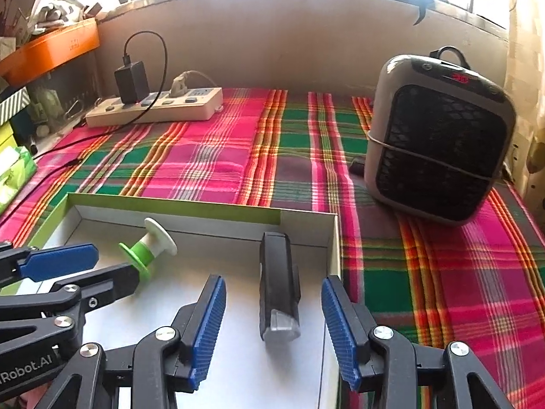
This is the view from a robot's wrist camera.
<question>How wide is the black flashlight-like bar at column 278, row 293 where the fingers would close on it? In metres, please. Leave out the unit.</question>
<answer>0.024</answer>
